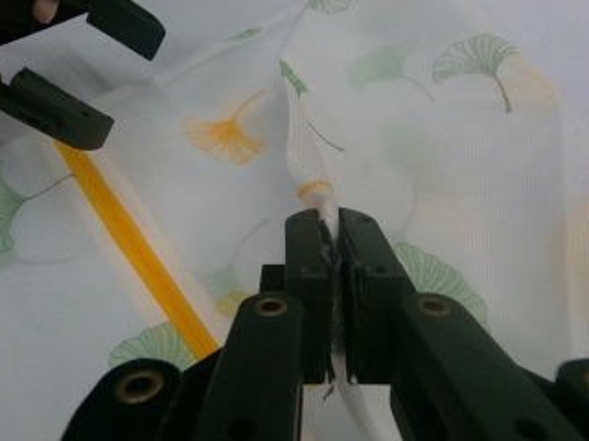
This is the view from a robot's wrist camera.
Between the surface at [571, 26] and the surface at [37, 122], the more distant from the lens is the surface at [571, 26].
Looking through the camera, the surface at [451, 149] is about 8.8 in away.
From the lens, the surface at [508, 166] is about 8.5 in away.
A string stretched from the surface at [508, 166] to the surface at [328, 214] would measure 5.6 in.
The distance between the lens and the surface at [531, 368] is 6.3 in.
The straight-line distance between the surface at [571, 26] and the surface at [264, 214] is 10.4 in.
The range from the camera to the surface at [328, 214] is 4.9 in.
